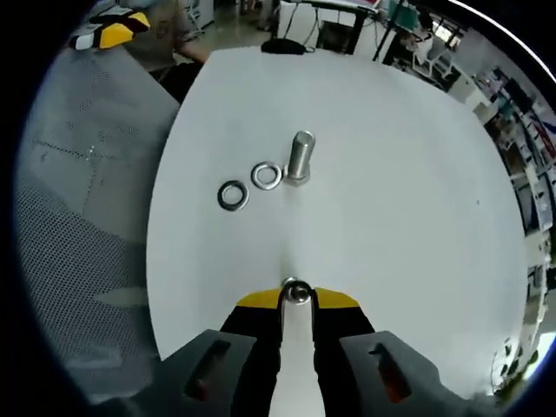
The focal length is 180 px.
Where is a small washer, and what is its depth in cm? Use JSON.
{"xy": [265, 165], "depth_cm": 21.0}
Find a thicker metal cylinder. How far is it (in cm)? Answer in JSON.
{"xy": [298, 169], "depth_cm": 18.4}
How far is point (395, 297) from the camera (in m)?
0.173
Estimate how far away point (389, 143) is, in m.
0.253
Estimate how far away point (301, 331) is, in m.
0.153
